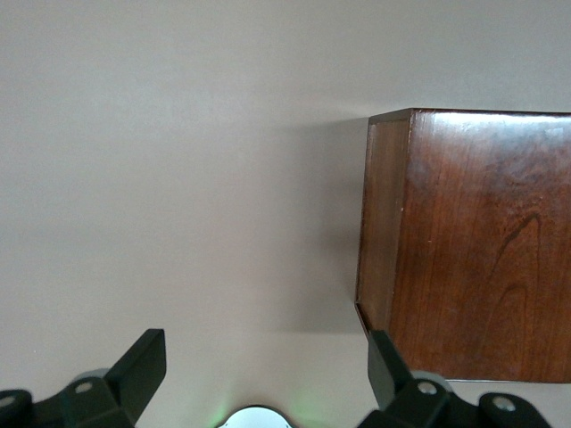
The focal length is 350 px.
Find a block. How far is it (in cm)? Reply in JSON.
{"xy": [465, 274], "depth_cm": 42.0}
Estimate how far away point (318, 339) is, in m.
0.677
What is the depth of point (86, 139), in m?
0.593
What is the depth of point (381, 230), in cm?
48.7
